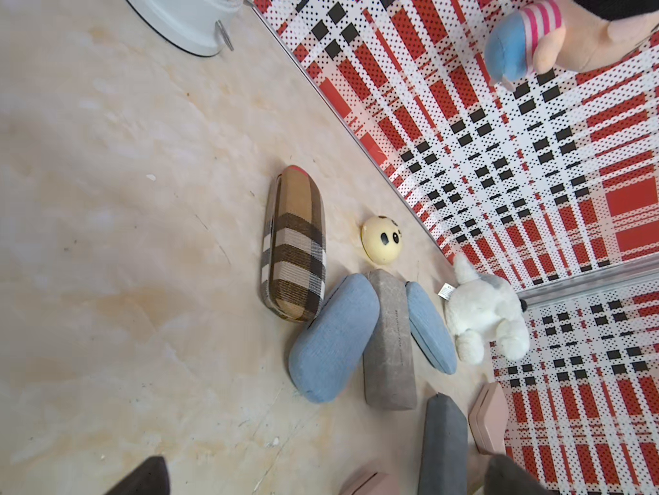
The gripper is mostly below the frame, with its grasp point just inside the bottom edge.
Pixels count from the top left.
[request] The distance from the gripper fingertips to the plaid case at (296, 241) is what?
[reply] Approx. 225mm.
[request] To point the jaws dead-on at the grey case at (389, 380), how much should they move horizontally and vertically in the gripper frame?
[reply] Right 73mm and down 164mm.
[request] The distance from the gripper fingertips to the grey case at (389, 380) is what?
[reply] Approx. 284mm.
